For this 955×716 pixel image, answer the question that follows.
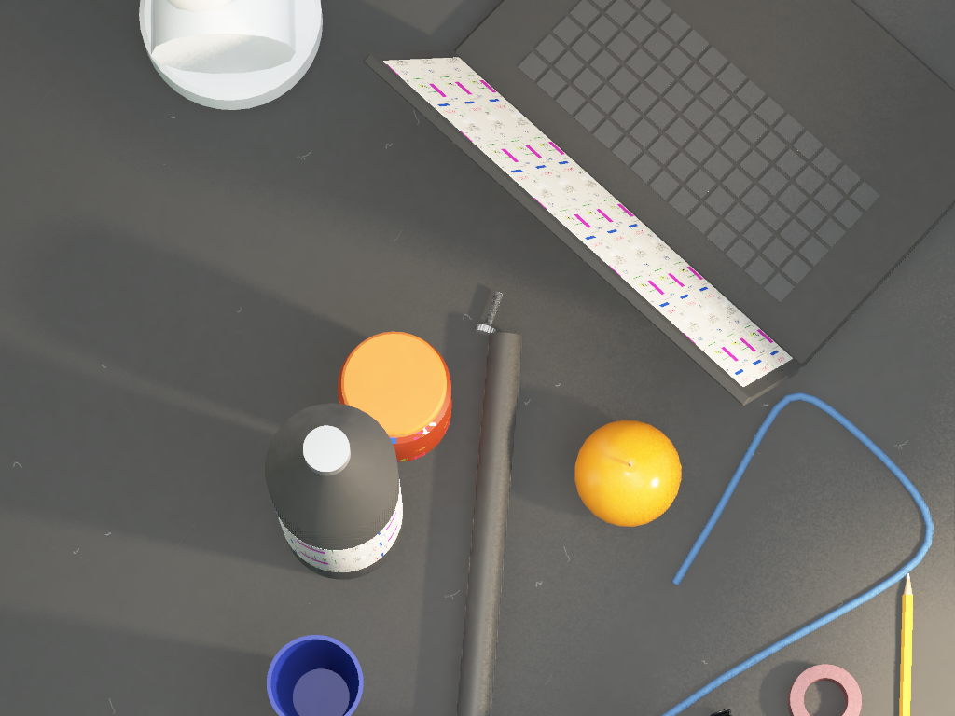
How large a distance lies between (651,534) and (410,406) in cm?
21.8

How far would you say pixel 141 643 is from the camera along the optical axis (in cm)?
246.4

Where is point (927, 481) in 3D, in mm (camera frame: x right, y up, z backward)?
(329, -90, -2489)

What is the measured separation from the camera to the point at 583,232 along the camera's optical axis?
2.337 metres

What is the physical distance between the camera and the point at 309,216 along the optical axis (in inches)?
99.43

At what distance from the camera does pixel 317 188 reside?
8.299 feet

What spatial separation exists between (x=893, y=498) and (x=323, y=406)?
47.2 centimetres

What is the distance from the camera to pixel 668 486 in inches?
95.61

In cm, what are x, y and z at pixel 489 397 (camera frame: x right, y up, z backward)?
(0.8, -2.9, -247.7)

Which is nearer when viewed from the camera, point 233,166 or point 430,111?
point 430,111

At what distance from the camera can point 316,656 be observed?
241.5cm

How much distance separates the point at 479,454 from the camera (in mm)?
2474

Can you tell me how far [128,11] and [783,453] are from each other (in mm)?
591

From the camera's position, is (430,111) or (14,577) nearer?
(430,111)

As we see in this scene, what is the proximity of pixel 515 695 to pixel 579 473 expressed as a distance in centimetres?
16.8

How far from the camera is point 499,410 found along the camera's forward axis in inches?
97.32
